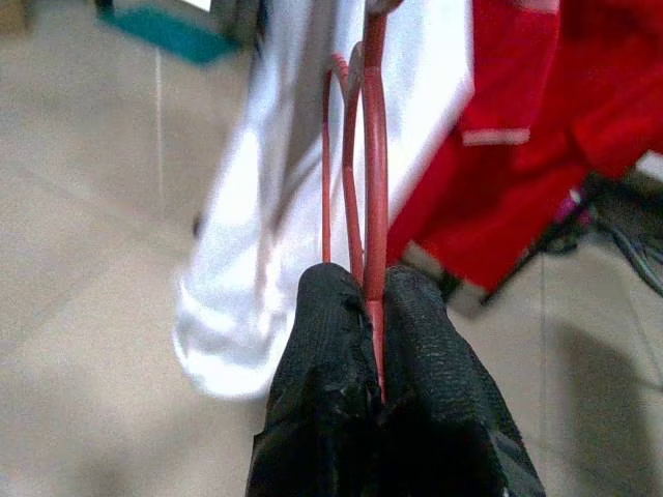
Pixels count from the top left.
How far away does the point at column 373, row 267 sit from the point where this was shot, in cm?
around 8.2 cm
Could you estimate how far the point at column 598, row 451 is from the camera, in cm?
around 92.4 cm
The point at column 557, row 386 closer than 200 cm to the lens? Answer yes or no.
yes
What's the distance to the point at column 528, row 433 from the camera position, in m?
around 0.915 m
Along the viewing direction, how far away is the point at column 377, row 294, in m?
around 0.083 m
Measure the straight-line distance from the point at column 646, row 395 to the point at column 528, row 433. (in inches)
around 15.9 in
